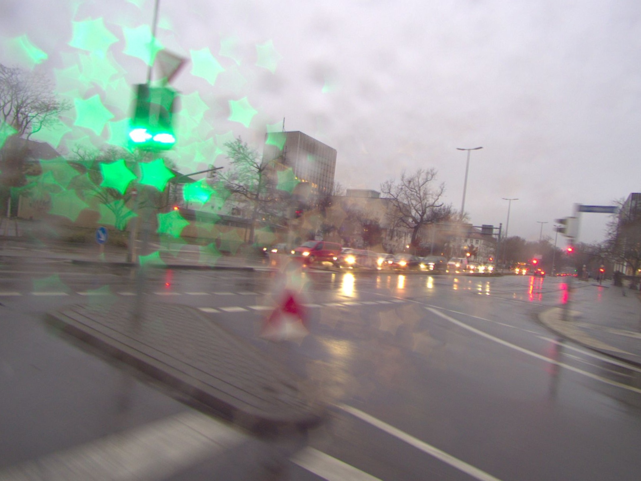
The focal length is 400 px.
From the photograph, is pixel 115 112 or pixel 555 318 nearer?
pixel 115 112

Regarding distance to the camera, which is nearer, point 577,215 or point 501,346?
point 501,346

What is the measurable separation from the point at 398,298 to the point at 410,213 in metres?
67.9

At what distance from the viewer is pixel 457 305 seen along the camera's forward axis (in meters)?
12.7

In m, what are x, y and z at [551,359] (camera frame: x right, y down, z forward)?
(4.40, 2.17, 7.19)

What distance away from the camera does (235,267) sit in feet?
58.5

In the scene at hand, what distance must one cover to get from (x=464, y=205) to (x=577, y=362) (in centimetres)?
3347

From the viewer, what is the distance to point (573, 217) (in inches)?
462

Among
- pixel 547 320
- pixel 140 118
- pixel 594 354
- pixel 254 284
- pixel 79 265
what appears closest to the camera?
pixel 254 284

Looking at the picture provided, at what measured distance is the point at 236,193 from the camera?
47113 mm

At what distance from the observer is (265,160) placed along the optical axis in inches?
2015

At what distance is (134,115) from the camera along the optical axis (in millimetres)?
5693

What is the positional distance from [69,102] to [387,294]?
10.5 metres

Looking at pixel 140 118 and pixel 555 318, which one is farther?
pixel 555 318

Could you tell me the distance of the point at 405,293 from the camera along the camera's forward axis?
47.2 ft

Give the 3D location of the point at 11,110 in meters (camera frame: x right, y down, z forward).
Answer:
(-35.83, -14.53, 48.85)

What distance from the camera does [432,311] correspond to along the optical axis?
10.8m

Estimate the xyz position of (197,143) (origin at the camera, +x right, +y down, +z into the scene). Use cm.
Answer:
(-185, -141, 617)

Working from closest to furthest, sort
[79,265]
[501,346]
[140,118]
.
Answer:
[140,118] → [501,346] → [79,265]

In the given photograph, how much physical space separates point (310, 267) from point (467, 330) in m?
6.22

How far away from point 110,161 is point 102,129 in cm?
3006

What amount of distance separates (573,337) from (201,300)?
902 centimetres

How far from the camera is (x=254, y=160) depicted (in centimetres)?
4865
